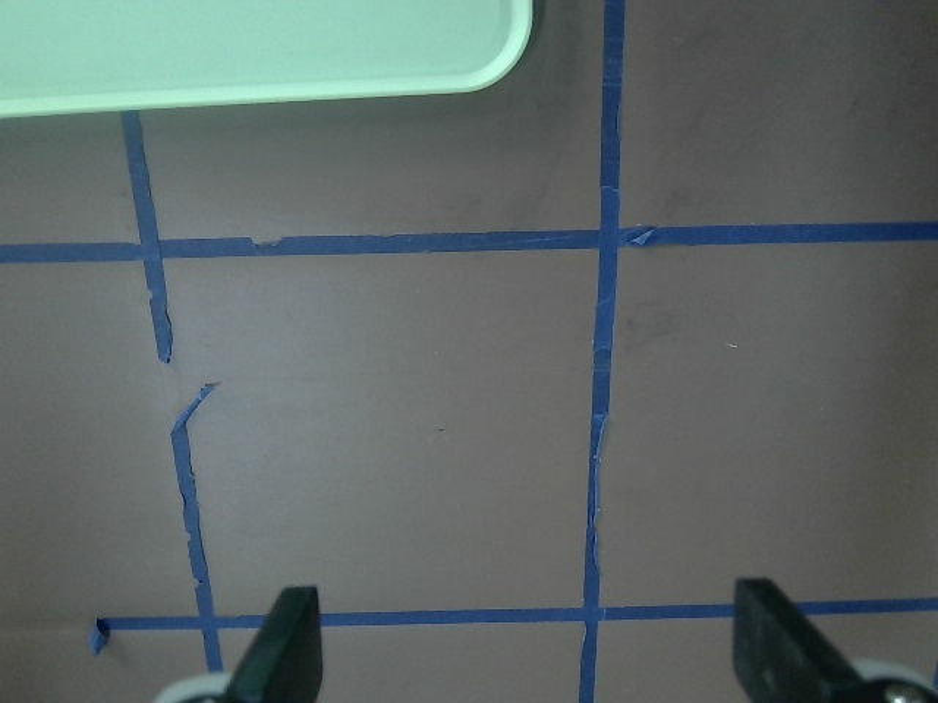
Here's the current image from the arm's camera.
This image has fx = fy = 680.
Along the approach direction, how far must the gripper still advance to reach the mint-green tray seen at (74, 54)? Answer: Roughly 19.0 cm.
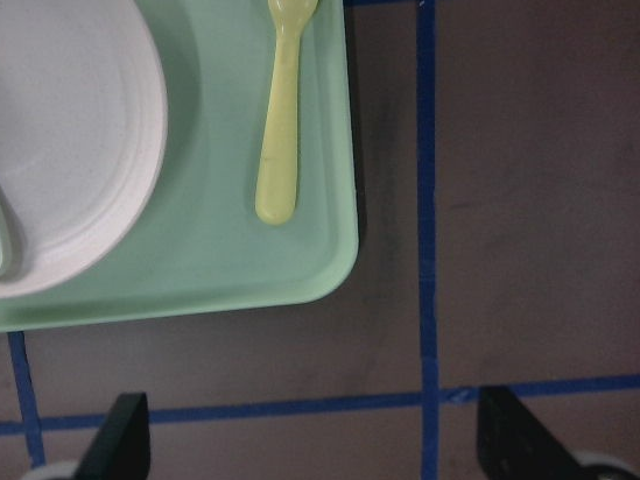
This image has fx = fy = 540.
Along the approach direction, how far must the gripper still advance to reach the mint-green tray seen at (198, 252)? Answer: Roughly 15.0 cm.
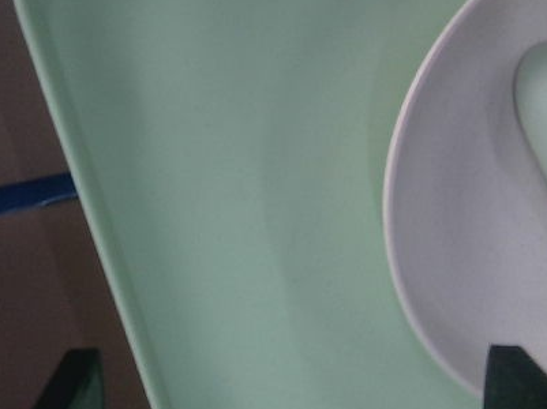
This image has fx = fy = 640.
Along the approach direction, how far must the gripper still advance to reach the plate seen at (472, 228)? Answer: Roughly 9.4 cm.
